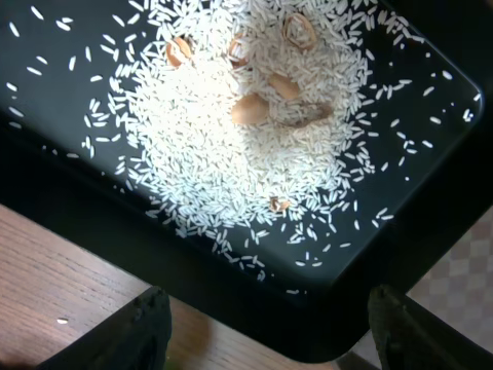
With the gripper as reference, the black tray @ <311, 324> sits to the right.
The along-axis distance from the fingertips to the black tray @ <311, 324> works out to 78 millimeters.
